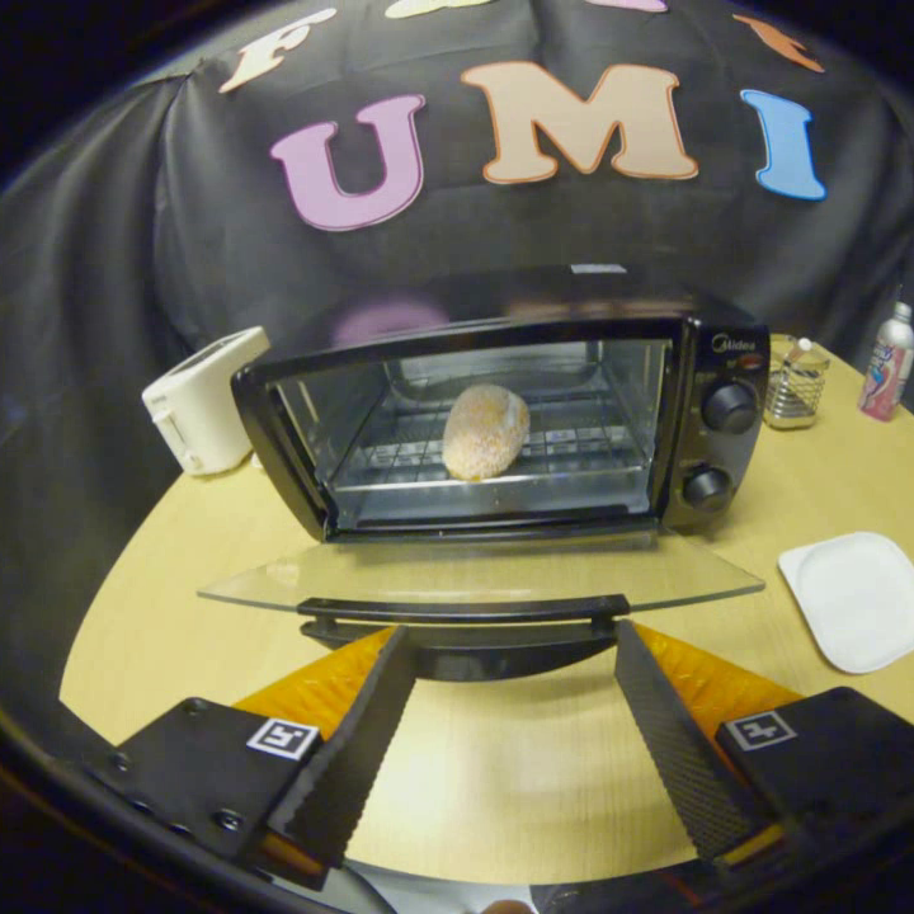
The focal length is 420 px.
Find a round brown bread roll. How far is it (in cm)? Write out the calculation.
Position in the image: (485, 432)
Edge pixels: (447, 420), (520, 449)
Size in pixels = √((520 − 447)² + (449 − 420)²) = 79 px
Physical size ≈ 6.0 cm
Distance = focal length × physical size / size in pixels = 420 × 6.0 / 79 = 31.9 cm
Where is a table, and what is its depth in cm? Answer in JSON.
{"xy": [510, 774], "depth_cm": 19.4}
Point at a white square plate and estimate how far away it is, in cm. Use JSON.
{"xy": [856, 599], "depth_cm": 24.0}
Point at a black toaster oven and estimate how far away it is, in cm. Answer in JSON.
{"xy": [701, 381], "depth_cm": 22.8}
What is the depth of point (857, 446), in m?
0.401
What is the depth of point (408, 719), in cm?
23.3
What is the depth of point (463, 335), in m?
0.213
